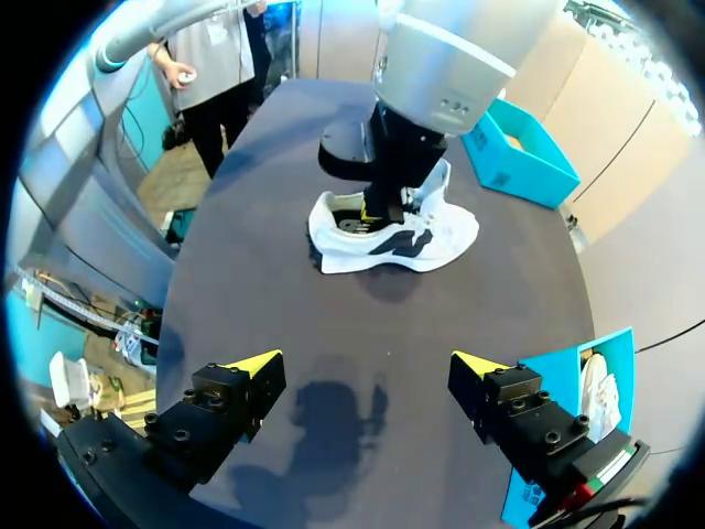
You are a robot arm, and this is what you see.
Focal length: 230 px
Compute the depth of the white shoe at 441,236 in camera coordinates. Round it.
About 35 centimetres.
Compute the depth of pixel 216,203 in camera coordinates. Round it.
About 40 centimetres.
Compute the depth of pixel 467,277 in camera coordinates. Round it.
About 39 centimetres.
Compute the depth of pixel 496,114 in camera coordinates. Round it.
About 59 centimetres.
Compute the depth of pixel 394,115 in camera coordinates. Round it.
About 16 centimetres.
